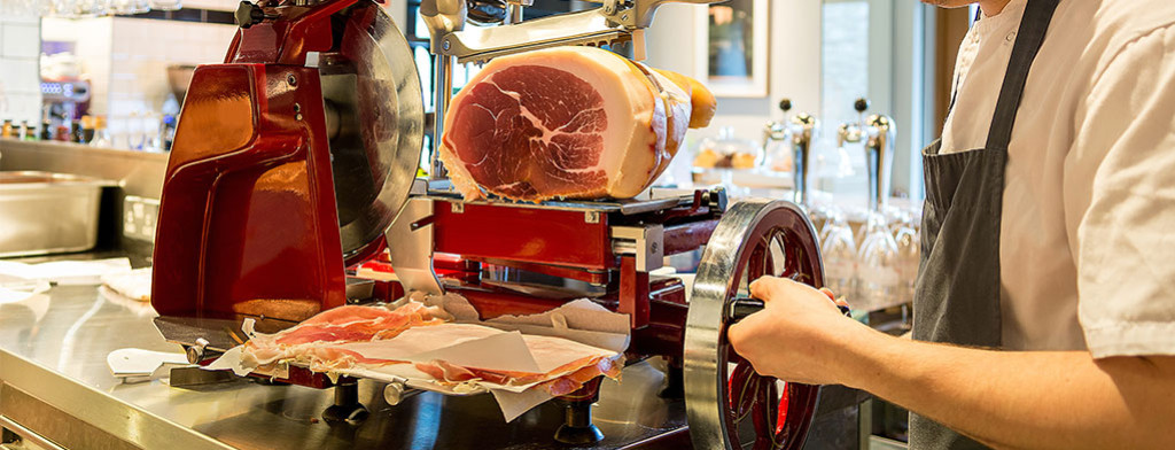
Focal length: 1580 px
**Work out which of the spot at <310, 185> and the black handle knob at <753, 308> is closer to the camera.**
black handle knob at <753, 308>

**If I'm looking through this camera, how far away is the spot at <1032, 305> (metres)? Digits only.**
1.369

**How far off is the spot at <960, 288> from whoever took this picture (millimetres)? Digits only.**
1426

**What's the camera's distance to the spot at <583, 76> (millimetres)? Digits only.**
1674

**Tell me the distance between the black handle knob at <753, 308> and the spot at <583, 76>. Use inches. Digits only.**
14.5

